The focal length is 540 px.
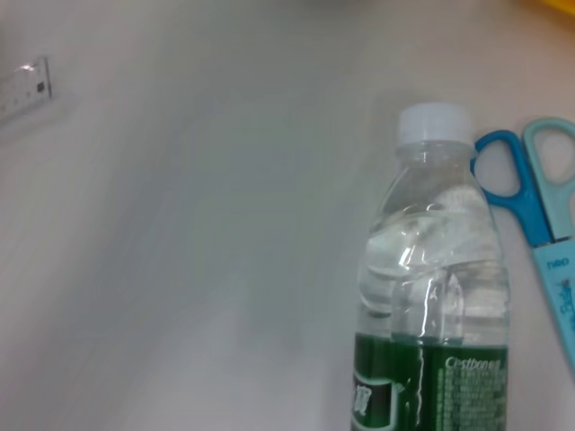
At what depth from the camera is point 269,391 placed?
0.878 ft

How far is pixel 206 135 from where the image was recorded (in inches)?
11.76

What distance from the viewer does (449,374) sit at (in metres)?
0.203

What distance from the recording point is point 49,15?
13.50 inches

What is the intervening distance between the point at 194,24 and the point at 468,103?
15.8 cm

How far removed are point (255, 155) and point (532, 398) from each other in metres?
0.173

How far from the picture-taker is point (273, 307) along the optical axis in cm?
27.3

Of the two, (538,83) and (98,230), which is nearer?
(538,83)

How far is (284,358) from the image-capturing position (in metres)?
0.268

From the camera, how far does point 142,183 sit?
306 mm

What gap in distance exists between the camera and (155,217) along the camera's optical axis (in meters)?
0.300

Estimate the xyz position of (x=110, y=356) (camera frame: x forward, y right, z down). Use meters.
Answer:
(0.295, -0.098, 0.075)

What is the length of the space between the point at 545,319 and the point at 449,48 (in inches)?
5.26

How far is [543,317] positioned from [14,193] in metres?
0.296

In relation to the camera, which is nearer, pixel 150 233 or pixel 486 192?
pixel 486 192

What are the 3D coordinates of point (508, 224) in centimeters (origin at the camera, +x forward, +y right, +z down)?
(24.7, 9.7, 0.3)

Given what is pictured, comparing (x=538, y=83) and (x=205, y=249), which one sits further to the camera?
(x=205, y=249)
